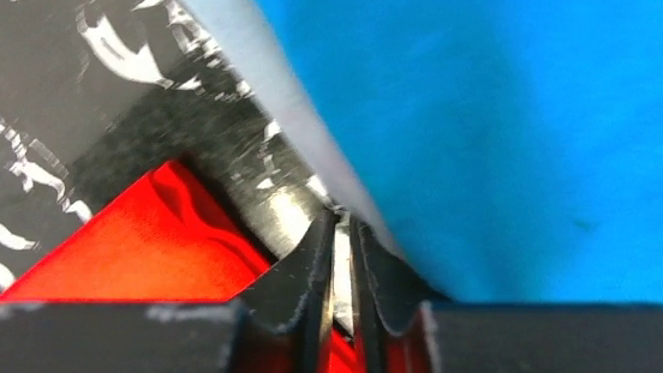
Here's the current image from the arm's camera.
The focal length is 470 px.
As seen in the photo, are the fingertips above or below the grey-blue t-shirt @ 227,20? Below.
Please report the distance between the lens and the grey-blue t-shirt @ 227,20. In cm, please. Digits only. 13.5
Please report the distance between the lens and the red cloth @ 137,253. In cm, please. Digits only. 15.5
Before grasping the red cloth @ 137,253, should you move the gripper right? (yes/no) No.
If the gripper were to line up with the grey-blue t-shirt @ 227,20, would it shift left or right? left
